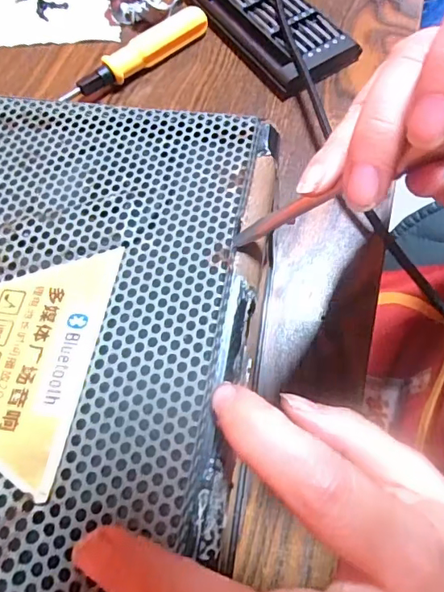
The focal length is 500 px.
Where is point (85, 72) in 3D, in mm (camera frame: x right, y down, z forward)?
(-96, -160, 339)

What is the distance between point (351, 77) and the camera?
1.026ft

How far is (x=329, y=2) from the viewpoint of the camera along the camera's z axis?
1.125 ft

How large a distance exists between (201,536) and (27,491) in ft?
0.149

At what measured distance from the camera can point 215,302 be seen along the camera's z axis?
6.62 inches

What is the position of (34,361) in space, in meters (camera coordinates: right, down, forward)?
(-0.053, 0.016, 0.158)

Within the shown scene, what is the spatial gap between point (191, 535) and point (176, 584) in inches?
0.71

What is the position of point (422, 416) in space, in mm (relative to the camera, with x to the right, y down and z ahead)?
(142, 79, 366)

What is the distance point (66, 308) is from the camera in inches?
6.42

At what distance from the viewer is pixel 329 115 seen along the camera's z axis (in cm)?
30.6

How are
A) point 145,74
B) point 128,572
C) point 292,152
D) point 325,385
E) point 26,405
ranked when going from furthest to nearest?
point 145,74 > point 292,152 > point 325,385 > point 26,405 > point 128,572

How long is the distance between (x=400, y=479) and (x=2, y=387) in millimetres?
129

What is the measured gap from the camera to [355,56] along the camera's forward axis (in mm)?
316

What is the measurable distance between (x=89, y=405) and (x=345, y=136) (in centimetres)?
10.6

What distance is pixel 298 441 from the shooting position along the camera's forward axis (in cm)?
13.5

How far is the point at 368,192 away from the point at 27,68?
1.027ft

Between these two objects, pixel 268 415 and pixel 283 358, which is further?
pixel 283 358

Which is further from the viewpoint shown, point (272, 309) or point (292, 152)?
point (292, 152)

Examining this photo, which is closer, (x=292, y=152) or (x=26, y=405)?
(x=26, y=405)

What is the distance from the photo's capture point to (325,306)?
0.835 ft

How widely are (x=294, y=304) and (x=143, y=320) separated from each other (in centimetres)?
10.6

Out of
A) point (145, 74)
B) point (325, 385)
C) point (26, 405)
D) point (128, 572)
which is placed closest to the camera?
point (128, 572)

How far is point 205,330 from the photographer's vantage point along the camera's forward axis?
0.543ft
